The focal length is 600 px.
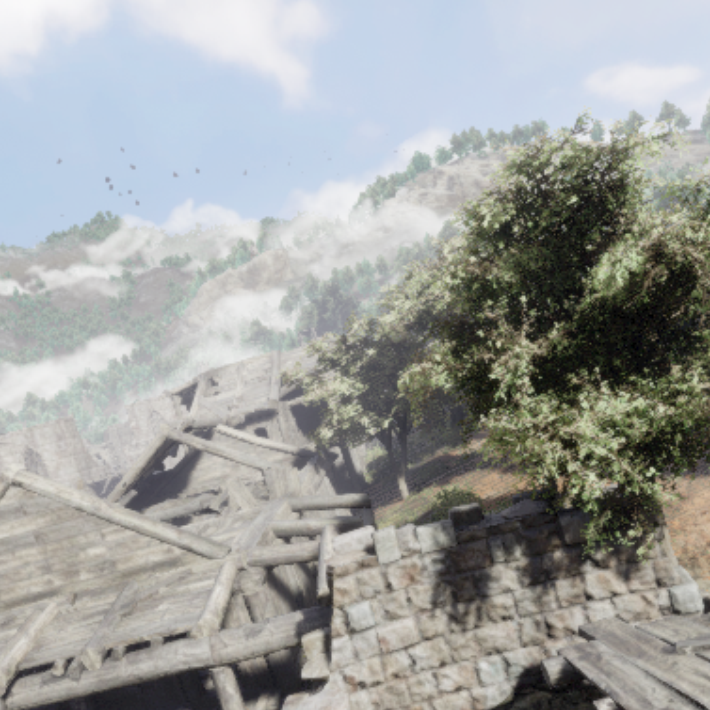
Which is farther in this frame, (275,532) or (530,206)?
(275,532)

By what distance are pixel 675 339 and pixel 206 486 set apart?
2234cm

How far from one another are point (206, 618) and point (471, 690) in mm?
5058

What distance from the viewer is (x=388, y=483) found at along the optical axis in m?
32.8

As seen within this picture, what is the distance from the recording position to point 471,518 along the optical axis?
892 centimetres

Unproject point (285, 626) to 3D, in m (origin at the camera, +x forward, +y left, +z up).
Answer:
(10.46, 1.27, -4.94)

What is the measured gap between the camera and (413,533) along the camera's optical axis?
28.2ft

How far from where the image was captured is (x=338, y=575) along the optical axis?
8516mm

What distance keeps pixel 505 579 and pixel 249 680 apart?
7174 mm

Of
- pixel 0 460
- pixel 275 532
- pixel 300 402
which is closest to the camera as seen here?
pixel 275 532

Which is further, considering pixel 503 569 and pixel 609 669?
pixel 503 569

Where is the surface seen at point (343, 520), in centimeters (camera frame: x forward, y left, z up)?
(1504, 30, -430)

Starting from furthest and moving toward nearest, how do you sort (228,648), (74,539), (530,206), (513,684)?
(74,539) > (228,648) > (530,206) > (513,684)

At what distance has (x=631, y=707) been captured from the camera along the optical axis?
16.3ft

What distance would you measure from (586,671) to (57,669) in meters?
9.81

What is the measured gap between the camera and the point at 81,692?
10615 mm

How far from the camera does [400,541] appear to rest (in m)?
8.58

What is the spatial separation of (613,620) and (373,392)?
1723 centimetres

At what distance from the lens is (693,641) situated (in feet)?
19.0

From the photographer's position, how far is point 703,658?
5.50m

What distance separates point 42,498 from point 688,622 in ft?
41.5

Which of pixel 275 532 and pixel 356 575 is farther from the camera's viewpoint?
pixel 275 532

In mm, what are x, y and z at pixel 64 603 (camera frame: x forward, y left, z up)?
(12772, 6471, -5588)
